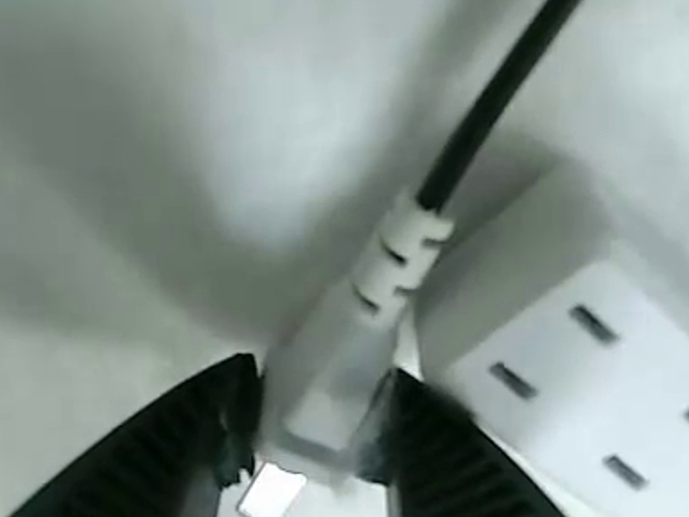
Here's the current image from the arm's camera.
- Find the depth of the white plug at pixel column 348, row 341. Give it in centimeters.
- 11 cm
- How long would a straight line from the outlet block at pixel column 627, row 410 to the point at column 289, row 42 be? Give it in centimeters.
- 6 cm
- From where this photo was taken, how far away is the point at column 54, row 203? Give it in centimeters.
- 11 cm
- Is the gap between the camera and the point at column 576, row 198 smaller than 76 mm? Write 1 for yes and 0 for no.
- 0
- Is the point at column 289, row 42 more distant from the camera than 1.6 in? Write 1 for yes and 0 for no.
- 1
